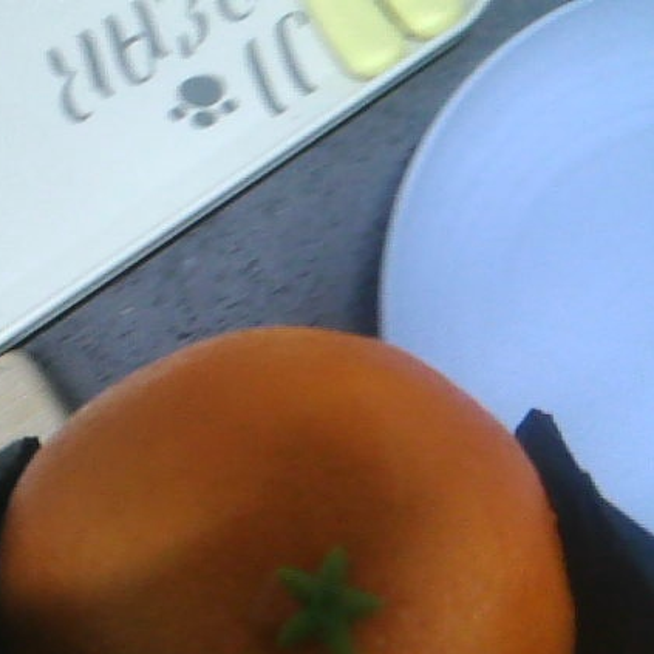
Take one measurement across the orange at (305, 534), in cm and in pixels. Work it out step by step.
True size ≈ 6.5 cm
Edges: (3, 534), (557, 534)
Size in the image = 557 − 3 = 554 px
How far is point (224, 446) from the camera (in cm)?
8.1
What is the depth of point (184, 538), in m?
0.08
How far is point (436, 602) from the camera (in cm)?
7.4
